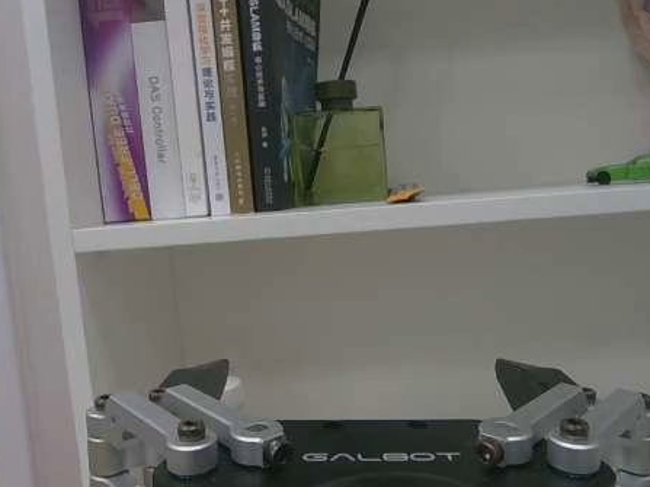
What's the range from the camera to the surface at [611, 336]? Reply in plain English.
The picture puts the surface at [611, 336] at a depth of 68.1 centimetres.
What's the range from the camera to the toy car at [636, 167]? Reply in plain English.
The picture puts the toy car at [636, 167] at a depth of 49.0 centimetres.
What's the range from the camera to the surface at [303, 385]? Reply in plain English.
The picture puts the surface at [303, 385] at a depth of 70.3 centimetres.
